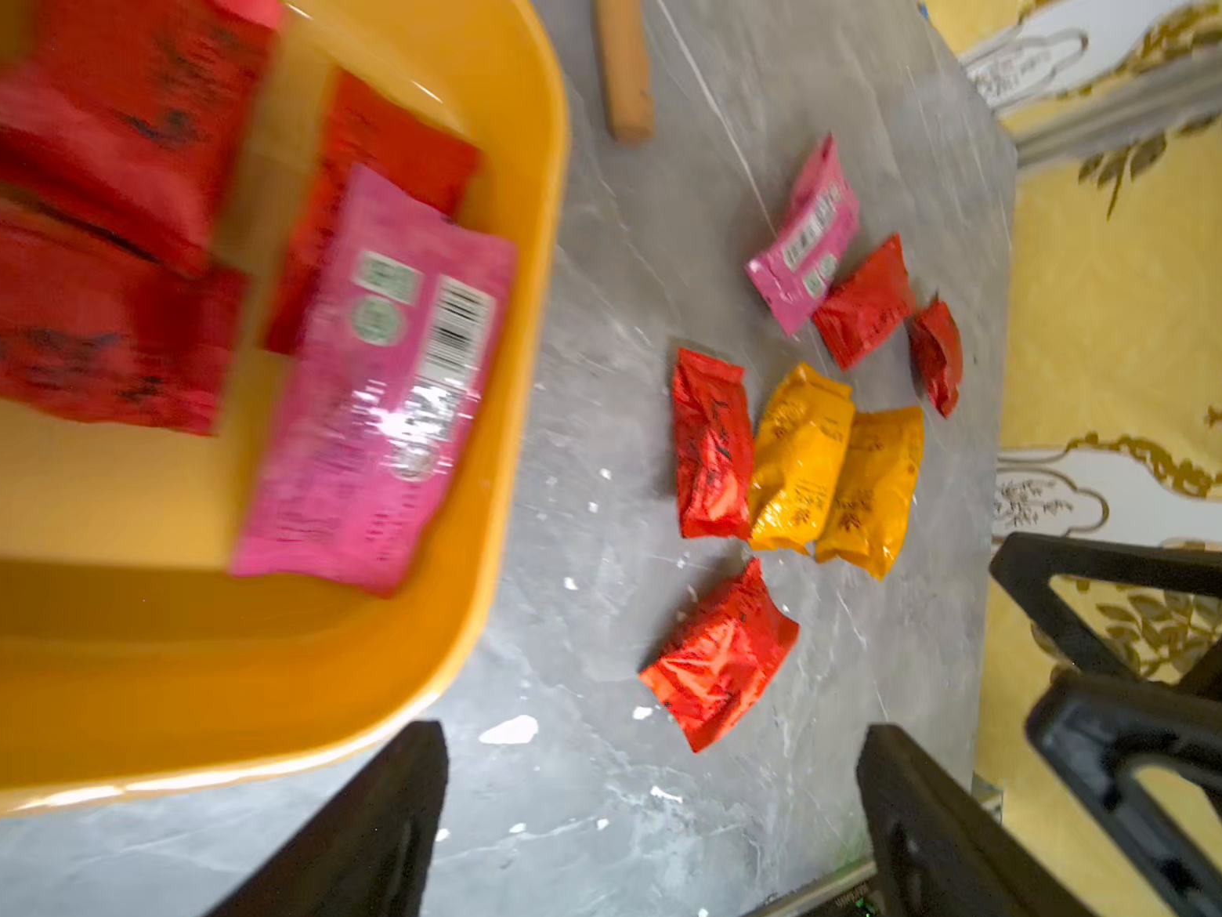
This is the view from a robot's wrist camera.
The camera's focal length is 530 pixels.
Question: To get the red sachet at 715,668 onto the red tea bag at 872,302, is the required image direction down or up?
Answer: Up

Question: If you use the red tea bag at 872,302 as a reference, is the pink tea bag at 407,308 on the left or the right in the photo?
Answer: Left

Question: is the red sachet more than 0.03 m across
Answer: Yes

Question: In image coordinates, is the pink tea bag at 407,308 located right or left of the red sachet?
Answer: Left

Question: Does the width of the red tea bag at 872,302 fall short of 0.1 m?
Answer: Yes

Question: Up or down in the image: which way must the pink tea bag at 407,308 move to reach the red sachet?
Answer: Down

Question: If the gripper picked up the red tea bag at 872,302, would it bring it closer to the camera or farther from the camera to place it at the pink tea bag at 407,308?
Answer: Closer

Question: To get to the red sachet, which way along the depth axis does the pink tea bag at 407,308 move, closer to the camera or farther from it?
Answer: Farther

